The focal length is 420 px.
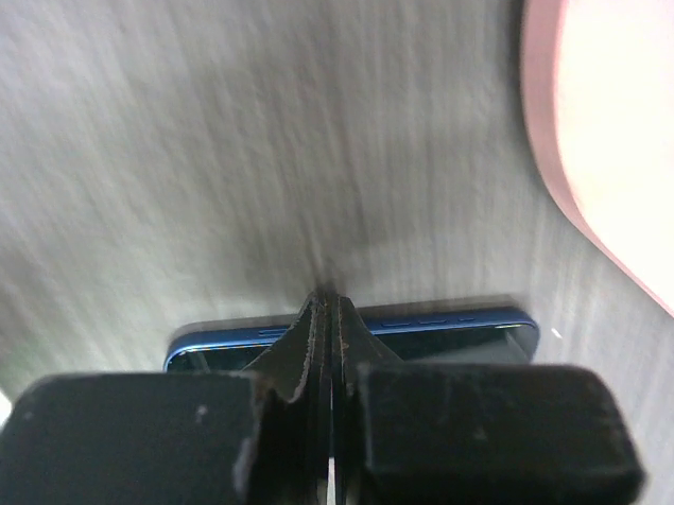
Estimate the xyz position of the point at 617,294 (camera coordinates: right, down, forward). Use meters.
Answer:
(0.115, 0.017, 0.168)

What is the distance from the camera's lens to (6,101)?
104 mm

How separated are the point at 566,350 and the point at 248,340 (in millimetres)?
136

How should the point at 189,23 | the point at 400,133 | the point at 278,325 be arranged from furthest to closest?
the point at 278,325, the point at 400,133, the point at 189,23

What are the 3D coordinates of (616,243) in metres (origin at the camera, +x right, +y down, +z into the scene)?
(0.083, -0.003, 0.123)

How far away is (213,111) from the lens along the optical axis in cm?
11.3

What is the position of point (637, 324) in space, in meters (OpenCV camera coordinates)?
(0.131, 0.031, 0.179)

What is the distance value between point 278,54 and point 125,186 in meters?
0.057

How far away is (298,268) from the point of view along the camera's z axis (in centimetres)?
14.0

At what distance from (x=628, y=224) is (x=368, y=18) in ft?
0.305

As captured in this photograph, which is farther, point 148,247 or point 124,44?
point 148,247

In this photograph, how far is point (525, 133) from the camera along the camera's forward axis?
0.129 meters

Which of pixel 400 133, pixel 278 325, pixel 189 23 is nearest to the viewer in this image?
pixel 189 23

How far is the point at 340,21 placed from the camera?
0.107 meters

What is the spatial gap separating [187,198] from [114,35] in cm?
4.5

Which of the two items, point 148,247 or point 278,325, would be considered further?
point 278,325

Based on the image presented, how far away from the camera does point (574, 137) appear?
104 millimetres

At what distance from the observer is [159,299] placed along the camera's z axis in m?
0.136

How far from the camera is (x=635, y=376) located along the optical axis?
0.198m

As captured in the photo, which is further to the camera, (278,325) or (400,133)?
(278,325)

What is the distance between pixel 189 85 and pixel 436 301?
108 mm

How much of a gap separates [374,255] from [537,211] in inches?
2.31

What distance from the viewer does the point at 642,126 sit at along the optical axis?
0.104 metres
